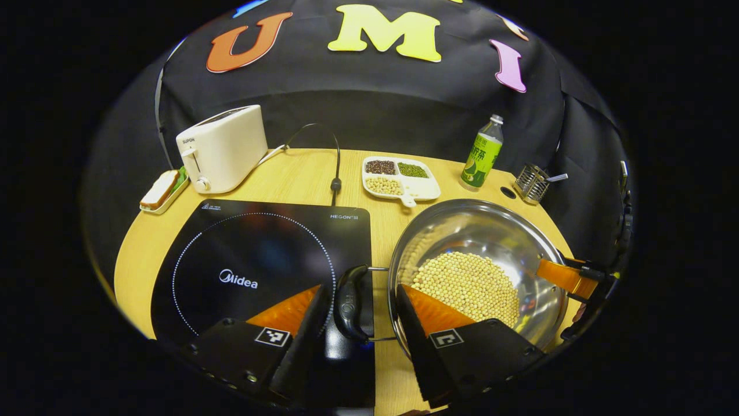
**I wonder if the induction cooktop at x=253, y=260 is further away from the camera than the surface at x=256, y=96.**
No.

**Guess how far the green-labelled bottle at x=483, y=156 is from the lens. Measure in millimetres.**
292 millimetres.

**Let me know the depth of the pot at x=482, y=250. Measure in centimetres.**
20.7 centimetres.

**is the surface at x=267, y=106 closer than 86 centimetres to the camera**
Yes.

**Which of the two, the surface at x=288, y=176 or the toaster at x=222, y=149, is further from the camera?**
The surface at x=288, y=176.

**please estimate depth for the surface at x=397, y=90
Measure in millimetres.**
417 millimetres.

